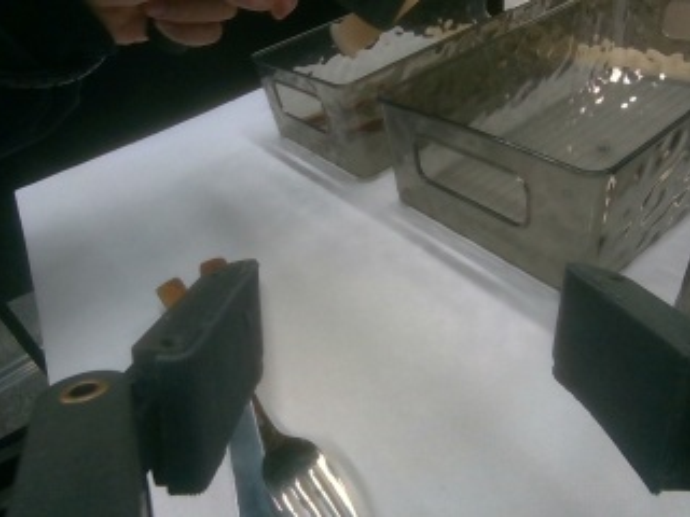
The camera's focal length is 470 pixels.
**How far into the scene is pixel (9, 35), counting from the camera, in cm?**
25.9cm

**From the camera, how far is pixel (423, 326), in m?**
0.242m

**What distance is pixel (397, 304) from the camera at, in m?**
0.257m

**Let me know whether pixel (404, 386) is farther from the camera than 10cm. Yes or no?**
Yes

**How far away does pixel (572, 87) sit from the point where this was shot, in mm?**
386mm

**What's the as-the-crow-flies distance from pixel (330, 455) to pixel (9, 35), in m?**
0.275m

